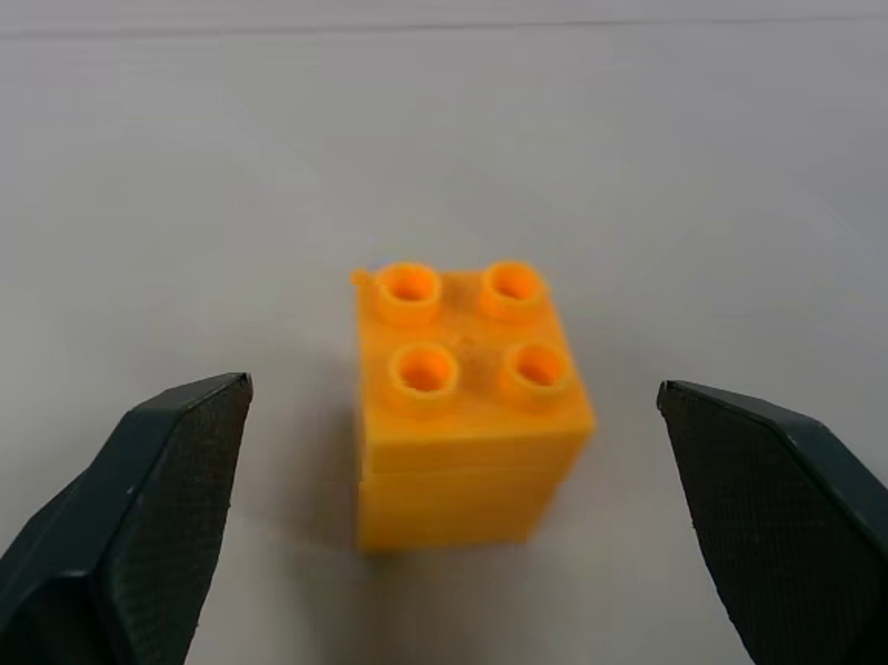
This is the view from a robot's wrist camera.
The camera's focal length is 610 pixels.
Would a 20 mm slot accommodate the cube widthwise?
No.
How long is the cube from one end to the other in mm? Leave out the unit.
49
